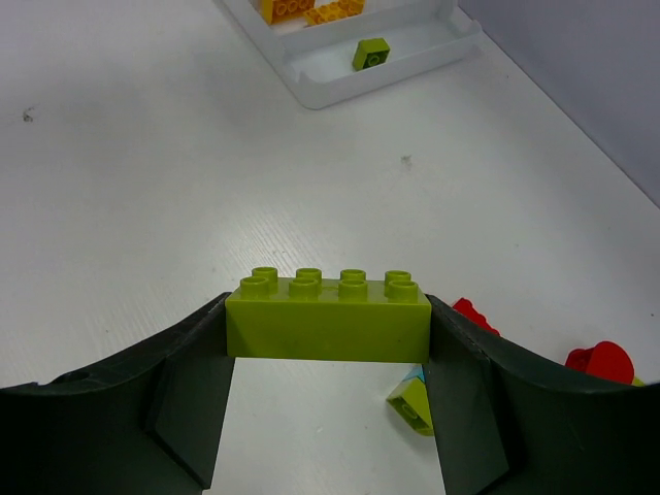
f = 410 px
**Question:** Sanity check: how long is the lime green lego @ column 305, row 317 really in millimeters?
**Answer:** 62 mm.

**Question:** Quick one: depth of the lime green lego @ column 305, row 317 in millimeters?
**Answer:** 125 mm.

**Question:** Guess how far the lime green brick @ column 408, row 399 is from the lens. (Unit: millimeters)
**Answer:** 285 mm.

